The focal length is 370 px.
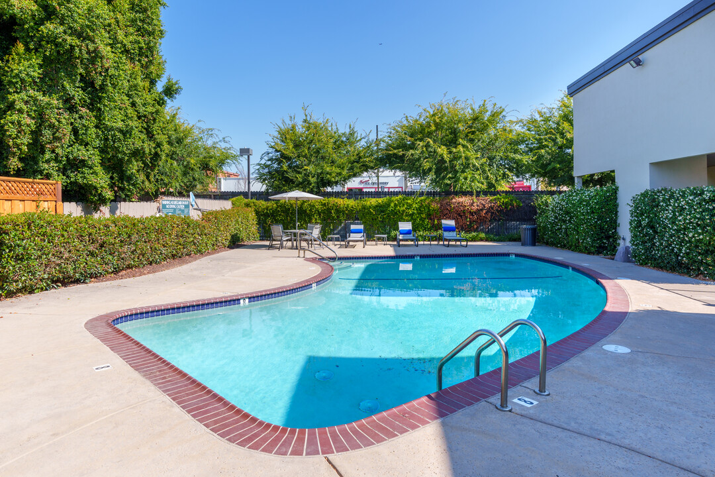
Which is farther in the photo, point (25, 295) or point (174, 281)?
point (174, 281)

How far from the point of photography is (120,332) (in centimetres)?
453

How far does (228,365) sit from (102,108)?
11.5m

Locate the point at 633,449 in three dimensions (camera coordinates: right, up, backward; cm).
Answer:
(163, -125, -220)

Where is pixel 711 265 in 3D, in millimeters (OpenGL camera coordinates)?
(6967, -541, -7328)

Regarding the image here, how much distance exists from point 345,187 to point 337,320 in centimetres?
1890

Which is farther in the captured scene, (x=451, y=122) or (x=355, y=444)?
(x=451, y=122)

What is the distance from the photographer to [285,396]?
376cm

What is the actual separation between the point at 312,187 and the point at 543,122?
48.0 ft

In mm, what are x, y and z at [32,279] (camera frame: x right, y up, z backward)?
(-5703, -725, -6523)

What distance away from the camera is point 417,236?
1652 centimetres

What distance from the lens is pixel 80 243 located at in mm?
7449

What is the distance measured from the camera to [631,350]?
3764 millimetres

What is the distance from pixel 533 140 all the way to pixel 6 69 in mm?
24157

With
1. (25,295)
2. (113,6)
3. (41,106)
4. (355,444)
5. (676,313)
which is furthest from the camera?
(113,6)

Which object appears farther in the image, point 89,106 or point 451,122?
point 451,122

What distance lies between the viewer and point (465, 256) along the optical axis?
12609mm

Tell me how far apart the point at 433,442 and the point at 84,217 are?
8431 millimetres

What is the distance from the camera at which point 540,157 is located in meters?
22.4

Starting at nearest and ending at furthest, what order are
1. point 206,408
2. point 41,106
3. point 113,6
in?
point 206,408, point 41,106, point 113,6

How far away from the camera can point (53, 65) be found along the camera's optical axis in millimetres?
10781

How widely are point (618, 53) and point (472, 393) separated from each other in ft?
38.4

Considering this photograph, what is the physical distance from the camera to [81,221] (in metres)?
7.46
